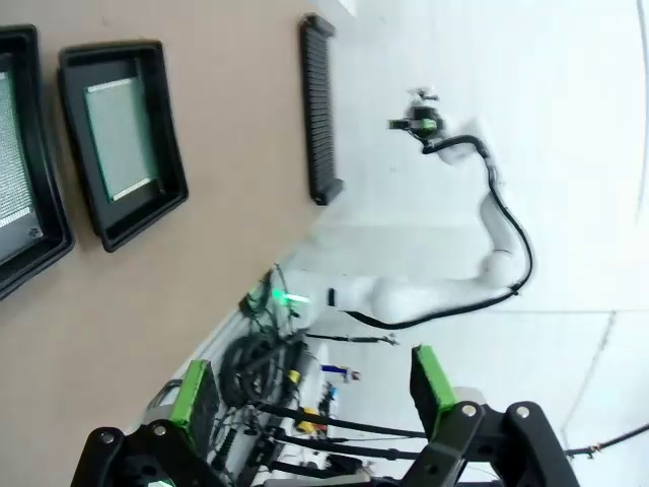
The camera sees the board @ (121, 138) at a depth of 0.329 m.
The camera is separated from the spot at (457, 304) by 1.017 m.
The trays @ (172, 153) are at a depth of 0.382 m.
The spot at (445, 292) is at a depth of 1.027 m.
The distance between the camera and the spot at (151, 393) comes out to 0.385 m.
